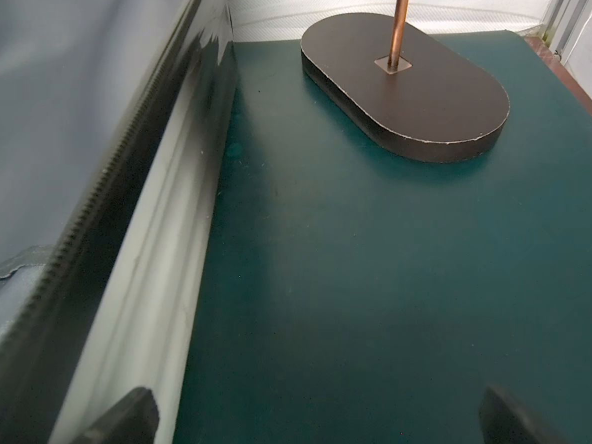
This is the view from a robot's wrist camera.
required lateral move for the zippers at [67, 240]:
left
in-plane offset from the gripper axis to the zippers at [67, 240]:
left 6.1 cm, then up 4.8 cm
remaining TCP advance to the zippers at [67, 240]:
0.8 cm
